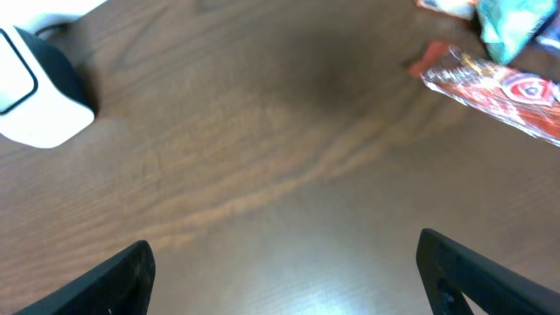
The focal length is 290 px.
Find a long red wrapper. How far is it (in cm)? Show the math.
Position in the image: (512, 94)
Edges: (482, 111), (503, 65)
Apparent size = sqrt((503 - 482)^2 + (111 - 65)^2) = 51 px
Real size ≈ 4.1 cm
Distance from the camera = focal length * real size / apparent size = 290 * 4.1 / 51 = 23.3 cm
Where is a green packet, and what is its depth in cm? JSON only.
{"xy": [512, 18], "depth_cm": 22.2}
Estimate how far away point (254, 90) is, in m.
0.316
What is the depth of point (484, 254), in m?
0.242
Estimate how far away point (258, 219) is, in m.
0.295
